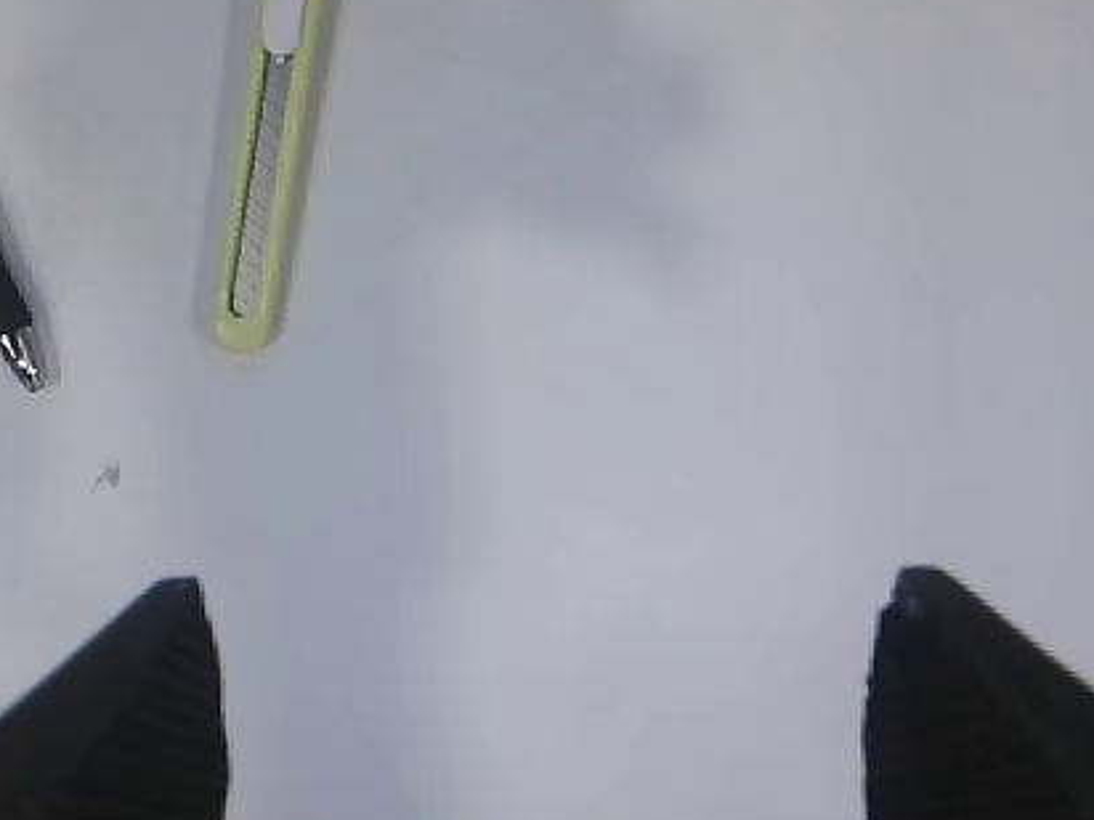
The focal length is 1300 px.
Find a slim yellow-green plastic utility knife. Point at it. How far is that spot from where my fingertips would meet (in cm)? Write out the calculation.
Where the fingertips would meet: pixel (537, 611), depth ≈ 12.1 cm
Slim yellow-green plastic utility knife: pixel (274, 120), depth ≈ 32.5 cm
Ahead = object depth − fingertip depth = 32.5 − 12.1 = 20.4 cm
Right of the fingertips ≈ -6.7 cm
Down from the fingertips ≈ -8.0 cm
Straight-line distance = √(ahead² + right² + down²) = √(20.4² + (-6.7)² + (-8.0)²) = 22.9 cm
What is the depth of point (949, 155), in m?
0.331
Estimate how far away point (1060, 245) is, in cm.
33.2
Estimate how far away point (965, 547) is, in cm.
33.6
